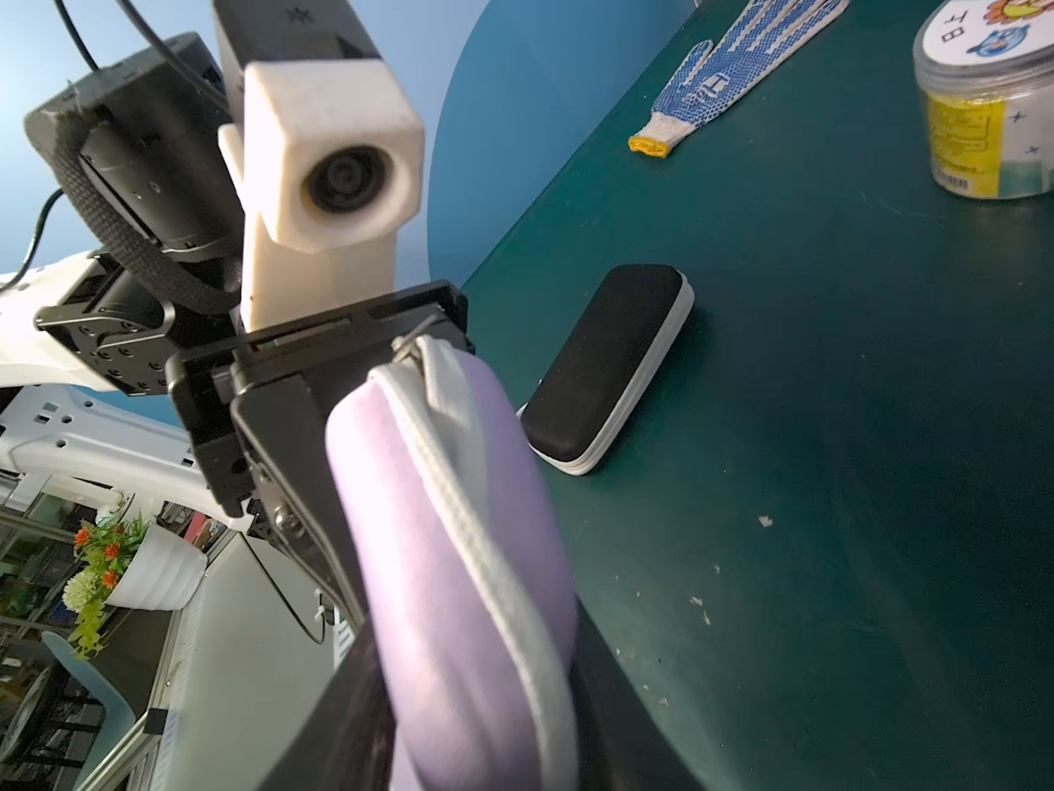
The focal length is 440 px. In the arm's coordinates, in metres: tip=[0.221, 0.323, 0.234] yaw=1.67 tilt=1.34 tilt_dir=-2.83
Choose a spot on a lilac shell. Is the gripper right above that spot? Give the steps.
Lilac shell: at (437, 547)
Where the gripper would land: (773, 759)
Error right in the picture ≈ 0.023 m, after correcting for the viewing angle (in raw pixels, the point is left of the landing spot)
Error up in the picture ≈ -0.002 m
Picture right, in the arm's axes = (cos(yaw), sin(yaw)) = (cos(1.67), sin(1.67)) = (-0.099, 0.995)
Picture up, in the arm's axes = (-sin(yaw), cos(yaw)) = (-0.995, -0.099)
Move = error right × picture right + error up × picture up = 0.023 × (-0.099, 0.995) + (-0.002) × (-0.995, -0.099) = (0.000, 0.023) m
New position = tip + move = (0.221, 0.323) + (0.000, 0.023) = (0.221, 0.346) m
Length of the move = √(0.000² + 0.023²) = 0.023 m
Lined up (within 0.02 m)? 0.023 ≥ 0.02, so no
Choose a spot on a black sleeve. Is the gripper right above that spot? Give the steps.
Black sleeve: at (600, 370)
Where the gripper would land: (773, 759)
Error right in the picture ≈ -0.014 m
Error up in the picture ≈ 0.221 m
Picture right, in the arm's axes = (cos(yaw), sin(yaw)) = (cos(1.67), sin(1.67)) = (-0.099, 0.995)
Picture up, in the arm's axes = (-sin(yaw), cos(yaw)) = (-0.995, -0.099)
Move = error right × picture right + error up × picture up = -0.014 × (-0.099, 0.995) + 0.221 × (-0.995, -0.099) = (-0.219, -0.036) m
New position = tip + move = (0.221, 0.323) + (-0.219, -0.036) = (0.002, 0.287) m
Length of the move = √((-0.219)² + (-0.036)²) = 0.222 m
Lined up (within 0.02 m)? 0.222 ≥ 0.02, so no
